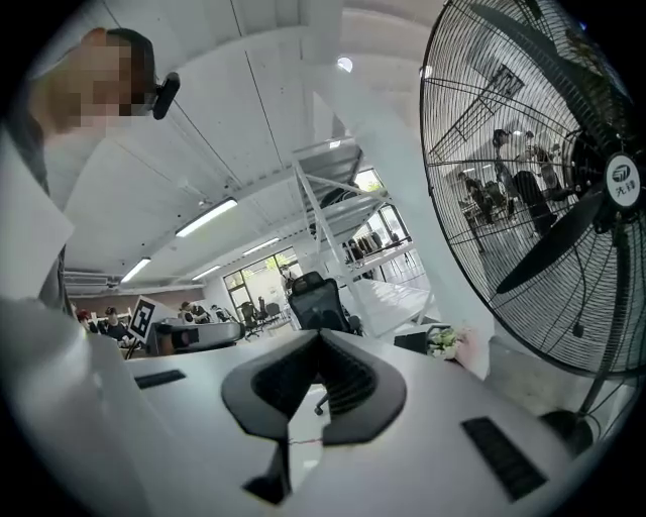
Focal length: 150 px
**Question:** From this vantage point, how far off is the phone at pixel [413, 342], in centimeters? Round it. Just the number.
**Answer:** 45

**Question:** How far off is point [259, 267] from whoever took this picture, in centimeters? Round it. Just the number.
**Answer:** 462

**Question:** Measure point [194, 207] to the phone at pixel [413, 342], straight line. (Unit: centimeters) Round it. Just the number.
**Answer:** 328

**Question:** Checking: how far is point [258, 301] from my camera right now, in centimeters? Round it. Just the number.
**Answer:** 441

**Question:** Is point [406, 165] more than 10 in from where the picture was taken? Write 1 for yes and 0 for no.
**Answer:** 1

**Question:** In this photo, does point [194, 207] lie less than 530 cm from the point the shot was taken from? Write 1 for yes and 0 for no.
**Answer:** 1

